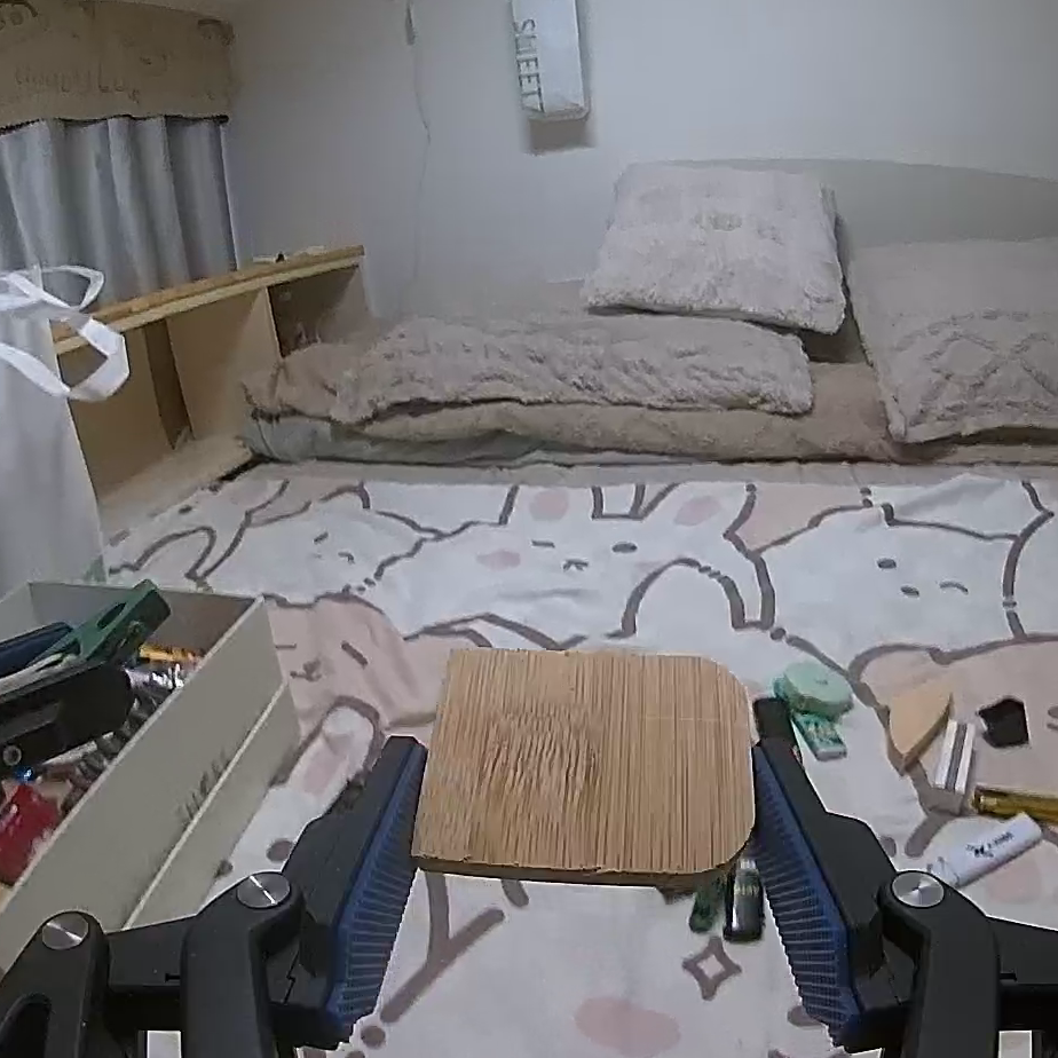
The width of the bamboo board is 5.3cm.
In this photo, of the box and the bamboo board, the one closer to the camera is the bamboo board.
